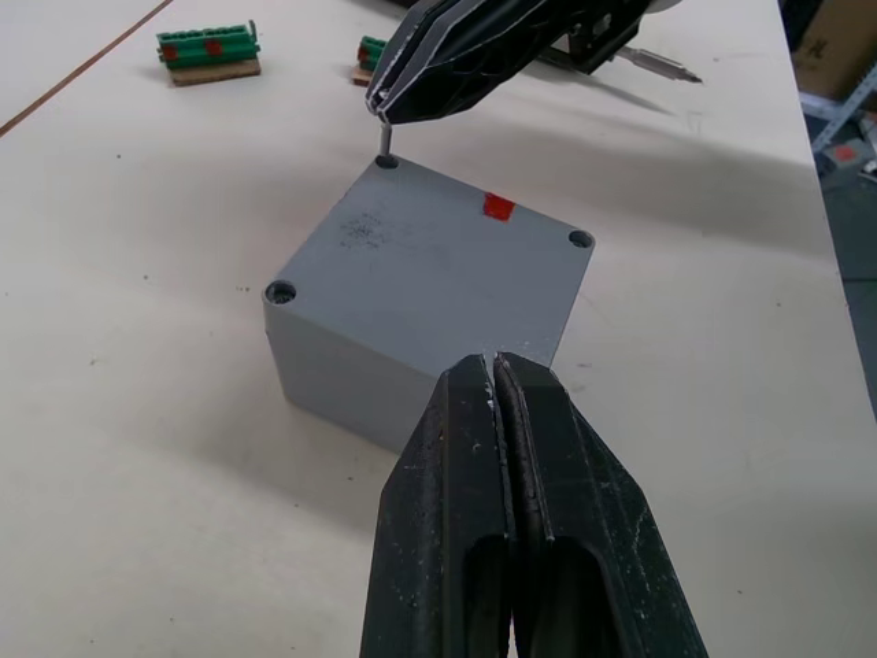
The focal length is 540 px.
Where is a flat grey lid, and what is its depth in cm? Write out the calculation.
Position in the image: (413, 254)
Opposite edges: (318, 227), (562, 325)
Size in pixels = √((562 − 318)² + (325 − 227)²) = 263 px
Real size ≈ 7.2 cm
Distance from the camera = focal length × real size / size in pixels = 540 × 7.2 / 263 = 14.8 cm
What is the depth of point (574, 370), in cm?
19.9
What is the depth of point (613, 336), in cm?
21.0
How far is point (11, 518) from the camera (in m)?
0.14
